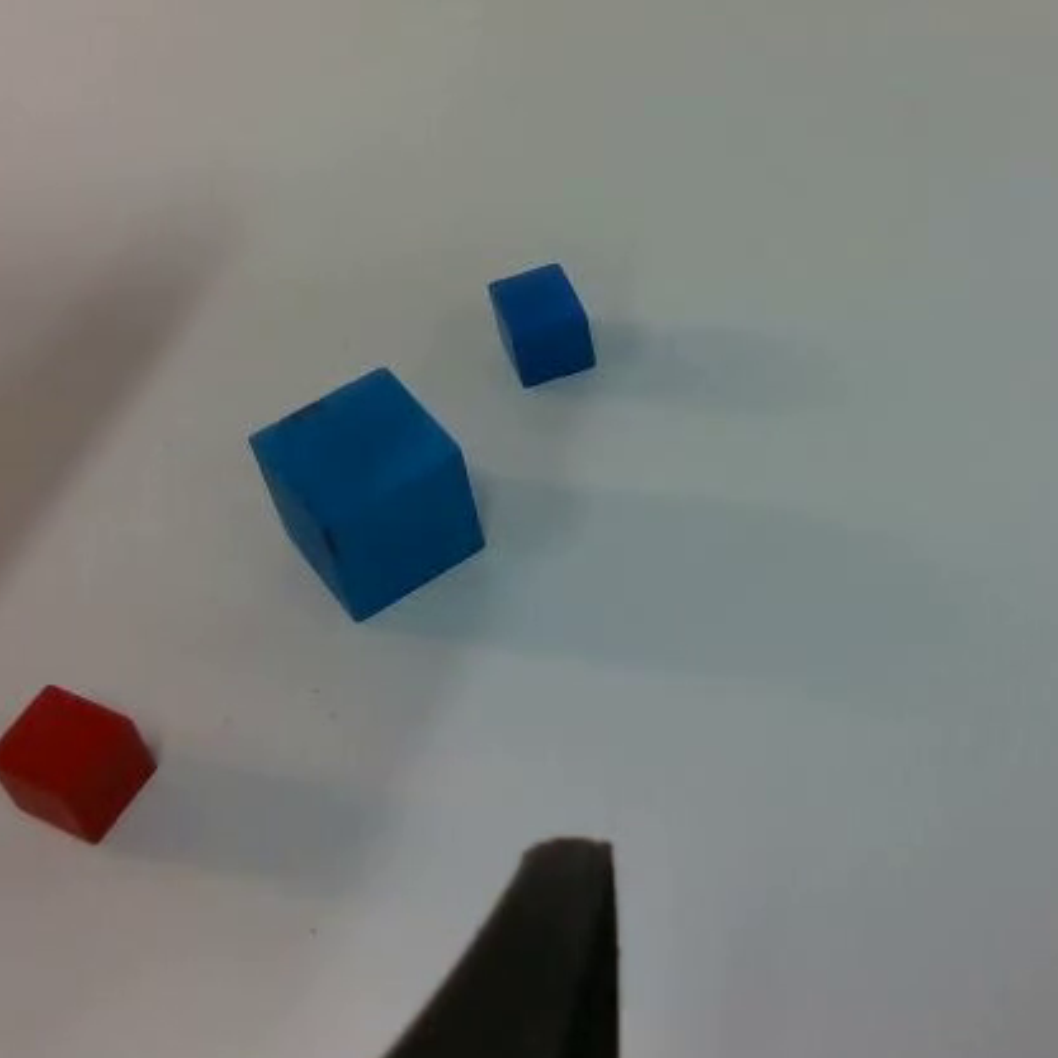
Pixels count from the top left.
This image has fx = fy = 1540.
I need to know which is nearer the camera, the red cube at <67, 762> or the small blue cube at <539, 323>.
the red cube
